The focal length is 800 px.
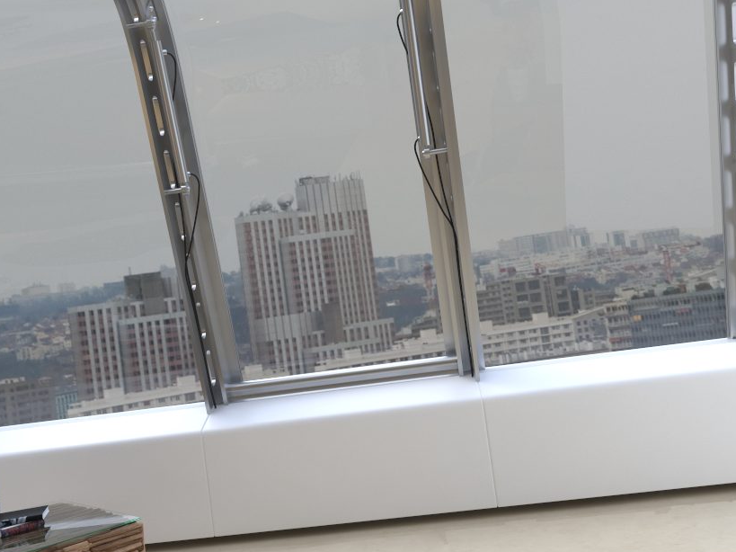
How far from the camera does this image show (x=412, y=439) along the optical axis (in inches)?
168

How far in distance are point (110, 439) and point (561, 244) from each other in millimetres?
2772

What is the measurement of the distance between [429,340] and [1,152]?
2723 millimetres

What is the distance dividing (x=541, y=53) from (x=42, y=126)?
9.23ft

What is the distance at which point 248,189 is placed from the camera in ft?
14.9

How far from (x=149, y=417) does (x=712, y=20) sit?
3788 millimetres

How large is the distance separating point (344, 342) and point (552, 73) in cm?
192

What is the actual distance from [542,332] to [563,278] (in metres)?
0.34

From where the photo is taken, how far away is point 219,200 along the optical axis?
4.56 meters

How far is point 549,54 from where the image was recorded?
4.31 meters

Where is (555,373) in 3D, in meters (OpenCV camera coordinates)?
(1.03, 0.53, 4.41)

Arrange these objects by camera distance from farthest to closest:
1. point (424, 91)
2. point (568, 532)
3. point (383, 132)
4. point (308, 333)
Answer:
point (308, 333) > point (383, 132) > point (424, 91) > point (568, 532)

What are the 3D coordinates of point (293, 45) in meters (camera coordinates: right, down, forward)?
(-0.41, -1.26, 4.33)

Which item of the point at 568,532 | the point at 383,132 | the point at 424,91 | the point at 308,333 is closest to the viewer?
the point at 568,532

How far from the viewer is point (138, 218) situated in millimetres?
4607

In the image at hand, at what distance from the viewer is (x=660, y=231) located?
453 cm

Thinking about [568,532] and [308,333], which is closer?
[568,532]

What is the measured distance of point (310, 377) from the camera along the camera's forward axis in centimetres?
465

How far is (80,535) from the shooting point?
10.5 ft

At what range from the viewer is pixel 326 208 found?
4.56 meters

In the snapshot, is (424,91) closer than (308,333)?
Yes

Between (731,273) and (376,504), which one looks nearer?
(376,504)

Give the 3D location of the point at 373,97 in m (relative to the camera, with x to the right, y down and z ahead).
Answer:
(0.03, -0.98, 4.40)
